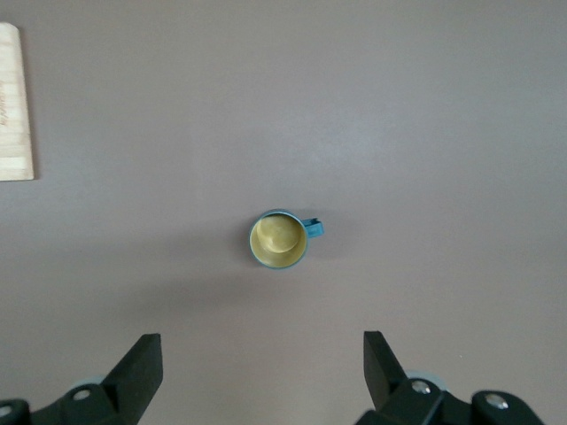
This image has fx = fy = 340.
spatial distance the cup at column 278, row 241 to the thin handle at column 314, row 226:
6.4 cm.
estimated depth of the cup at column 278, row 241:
55.7 cm.
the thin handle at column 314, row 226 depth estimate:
53.7 cm.
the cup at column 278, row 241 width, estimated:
9.2 cm.
